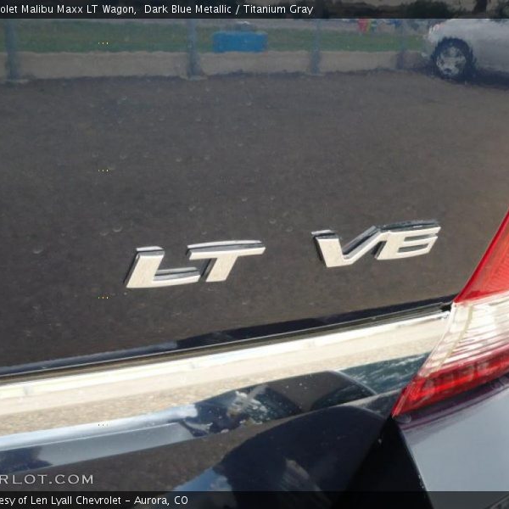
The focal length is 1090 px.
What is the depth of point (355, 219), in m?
0.695
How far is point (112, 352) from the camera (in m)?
0.690
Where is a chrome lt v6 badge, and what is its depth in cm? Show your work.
Position in the image: (324, 243)
Edges: (131, 271), (436, 235)
Size in pixels = √((436 - 131)² + (271 - 235)²) = 307 px
Actual size ≈ 19.5 cm
Distance from the camera = focal length · actual size / size in pixels = 1090 · 19.5 / 307 = 69.2 cm
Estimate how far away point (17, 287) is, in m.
0.650
